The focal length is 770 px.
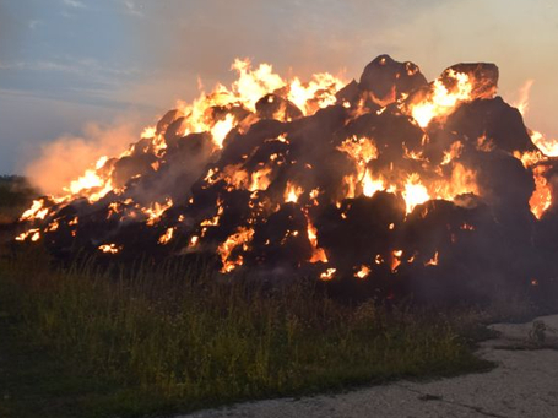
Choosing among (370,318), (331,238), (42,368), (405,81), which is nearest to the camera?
(42,368)

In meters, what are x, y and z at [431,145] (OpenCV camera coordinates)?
(3.44, -1.45, 17.24)

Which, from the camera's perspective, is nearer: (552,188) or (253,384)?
(253,384)

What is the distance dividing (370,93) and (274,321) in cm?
881

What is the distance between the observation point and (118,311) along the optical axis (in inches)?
493

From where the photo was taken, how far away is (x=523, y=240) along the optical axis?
52.1ft

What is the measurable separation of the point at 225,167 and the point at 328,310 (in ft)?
19.3

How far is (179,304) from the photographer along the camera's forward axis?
1342 cm

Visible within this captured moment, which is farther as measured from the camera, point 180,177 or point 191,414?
point 180,177

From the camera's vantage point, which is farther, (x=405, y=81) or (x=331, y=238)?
(x=405, y=81)

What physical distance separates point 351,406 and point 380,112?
10935 millimetres

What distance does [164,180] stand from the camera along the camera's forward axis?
2069 cm

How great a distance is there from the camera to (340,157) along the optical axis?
16612 millimetres

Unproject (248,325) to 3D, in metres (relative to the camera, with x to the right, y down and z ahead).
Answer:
(-0.45, 1.74, 11.57)

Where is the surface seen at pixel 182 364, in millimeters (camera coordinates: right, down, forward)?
(-1224, 1982, 9954)

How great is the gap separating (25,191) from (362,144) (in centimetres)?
2840

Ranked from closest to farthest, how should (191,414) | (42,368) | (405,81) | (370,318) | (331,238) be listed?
(191,414)
(42,368)
(370,318)
(331,238)
(405,81)

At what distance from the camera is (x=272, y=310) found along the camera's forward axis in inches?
508

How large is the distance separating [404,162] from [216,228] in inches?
169

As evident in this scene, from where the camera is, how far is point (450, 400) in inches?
331

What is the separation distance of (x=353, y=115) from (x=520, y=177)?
432 cm

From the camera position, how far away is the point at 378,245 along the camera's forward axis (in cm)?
1498

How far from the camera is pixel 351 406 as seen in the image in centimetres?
816
